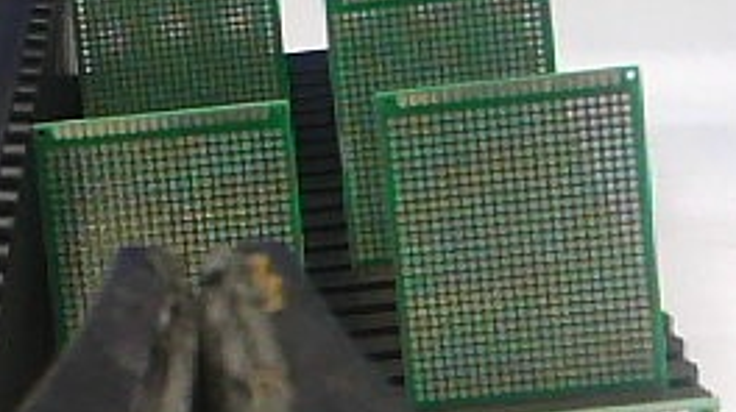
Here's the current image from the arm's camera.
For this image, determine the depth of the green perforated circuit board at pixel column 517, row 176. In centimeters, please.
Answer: 31.8 centimeters
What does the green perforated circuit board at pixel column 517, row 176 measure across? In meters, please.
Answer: 0.059 meters
